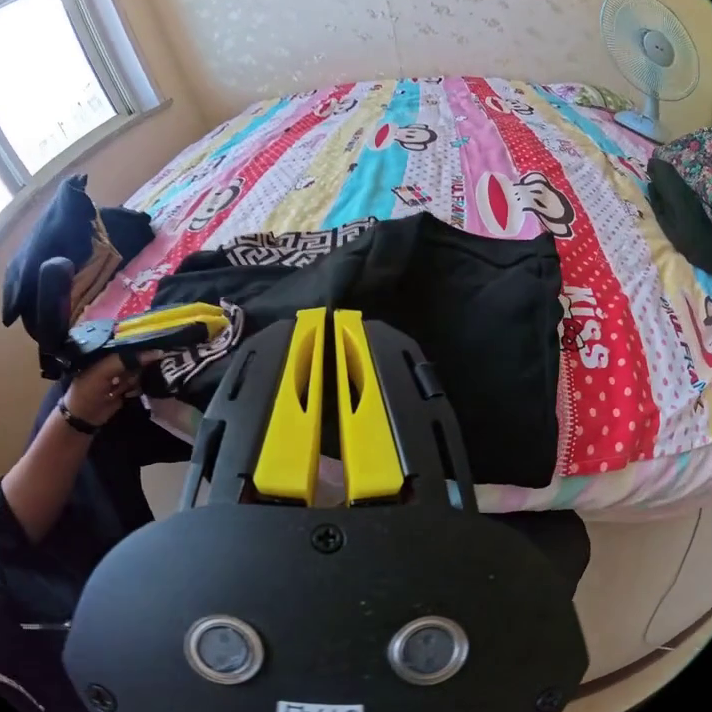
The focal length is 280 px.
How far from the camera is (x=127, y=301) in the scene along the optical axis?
14.77 inches

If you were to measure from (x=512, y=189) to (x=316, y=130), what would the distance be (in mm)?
598

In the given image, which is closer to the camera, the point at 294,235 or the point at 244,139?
the point at 294,235

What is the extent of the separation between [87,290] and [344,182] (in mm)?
560

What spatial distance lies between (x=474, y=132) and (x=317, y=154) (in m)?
0.395

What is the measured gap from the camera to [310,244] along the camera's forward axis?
1.173 feet

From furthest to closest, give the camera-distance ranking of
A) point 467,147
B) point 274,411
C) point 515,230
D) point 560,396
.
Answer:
point 467,147 → point 515,230 → point 560,396 → point 274,411

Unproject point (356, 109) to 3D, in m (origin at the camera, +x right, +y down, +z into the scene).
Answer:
(0.024, -0.818, 0.712)

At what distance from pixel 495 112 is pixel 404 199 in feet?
2.111

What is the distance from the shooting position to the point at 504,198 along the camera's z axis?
0.365 meters

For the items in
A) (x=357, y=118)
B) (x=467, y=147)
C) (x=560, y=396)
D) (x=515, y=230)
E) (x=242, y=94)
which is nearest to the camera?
(x=560, y=396)

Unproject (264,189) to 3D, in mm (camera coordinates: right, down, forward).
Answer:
(-184, -340, 489)

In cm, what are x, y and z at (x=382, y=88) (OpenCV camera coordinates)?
(15.0, -112.9, 85.3)

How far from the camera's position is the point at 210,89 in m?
1.039

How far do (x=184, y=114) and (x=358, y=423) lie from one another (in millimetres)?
2014

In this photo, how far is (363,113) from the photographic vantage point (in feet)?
2.210

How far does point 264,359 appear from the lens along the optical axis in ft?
0.292

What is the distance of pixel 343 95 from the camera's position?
2.835ft

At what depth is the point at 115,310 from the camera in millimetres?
371

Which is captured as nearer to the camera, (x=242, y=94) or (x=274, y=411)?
(x=274, y=411)

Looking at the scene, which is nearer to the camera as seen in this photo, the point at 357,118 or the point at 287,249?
the point at 287,249

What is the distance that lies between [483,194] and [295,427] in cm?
47.5

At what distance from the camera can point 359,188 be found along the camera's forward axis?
42.7 cm
